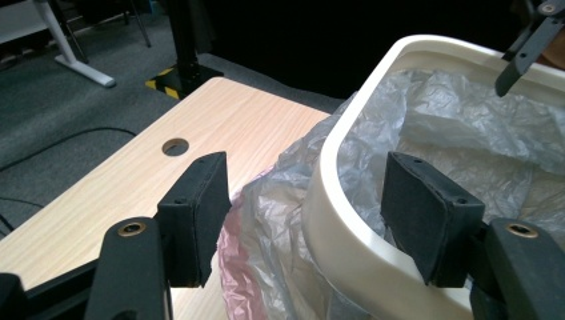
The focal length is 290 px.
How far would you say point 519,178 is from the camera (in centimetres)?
19.4

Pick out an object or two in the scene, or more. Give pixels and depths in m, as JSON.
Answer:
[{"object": "bag", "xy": [467, 134], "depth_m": 0.188}]

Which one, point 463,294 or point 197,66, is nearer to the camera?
point 463,294

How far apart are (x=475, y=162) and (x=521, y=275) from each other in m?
0.180

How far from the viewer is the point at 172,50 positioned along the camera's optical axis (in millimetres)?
2045

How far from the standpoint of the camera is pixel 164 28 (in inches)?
88.99

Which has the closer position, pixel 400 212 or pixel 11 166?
pixel 400 212

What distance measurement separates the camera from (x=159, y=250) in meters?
0.060

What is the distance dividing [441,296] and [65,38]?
2426 millimetres

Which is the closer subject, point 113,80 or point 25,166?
point 25,166

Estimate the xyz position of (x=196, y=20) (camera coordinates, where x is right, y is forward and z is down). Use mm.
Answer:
(-461, 1543, -748)

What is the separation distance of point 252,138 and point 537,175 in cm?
45.2

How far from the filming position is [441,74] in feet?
0.639

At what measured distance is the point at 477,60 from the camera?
0.191 metres

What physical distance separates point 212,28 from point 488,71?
1.642 metres

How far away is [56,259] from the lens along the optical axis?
390mm

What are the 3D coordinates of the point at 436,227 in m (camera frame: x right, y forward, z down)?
(0.039, 0.072, 0.017)

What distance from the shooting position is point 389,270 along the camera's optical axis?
0.080 m
